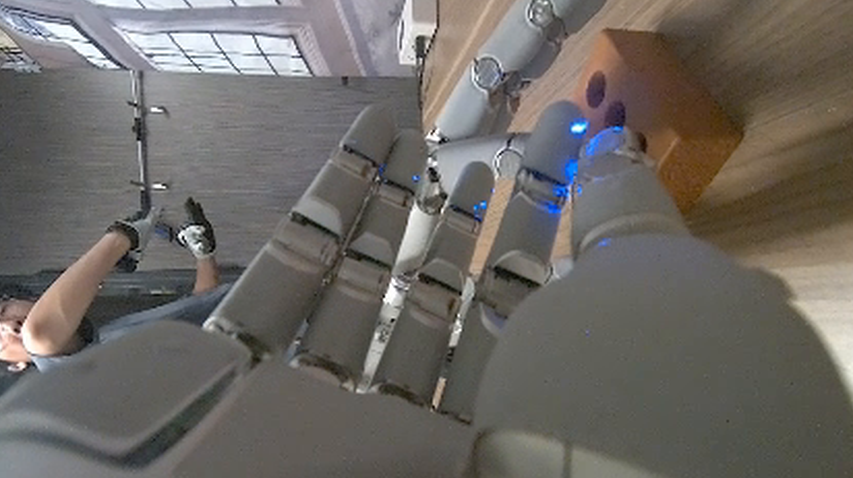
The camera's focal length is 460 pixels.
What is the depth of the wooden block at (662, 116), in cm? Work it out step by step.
Actual span: about 10.3 cm
Edges: (592, 53), (720, 168)
Span in pixels = sqrt((720 - 592)^2 + (168 - 53)^2) = 172 px
Depth = focal length * actual span / span in pixels = 460 * 10.3 / 172 = 27.5 cm
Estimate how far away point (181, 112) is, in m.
2.046
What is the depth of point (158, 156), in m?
2.035
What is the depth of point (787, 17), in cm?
21.3
